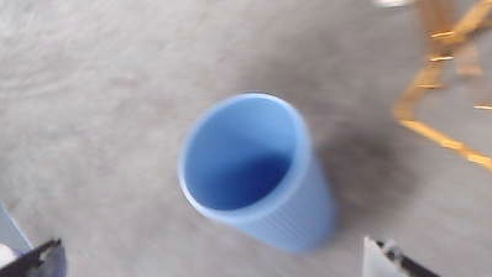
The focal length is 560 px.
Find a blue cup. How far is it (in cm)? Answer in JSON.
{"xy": [250, 172], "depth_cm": 39.7}
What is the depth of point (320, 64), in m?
0.468
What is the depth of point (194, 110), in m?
0.504
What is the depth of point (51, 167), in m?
0.549
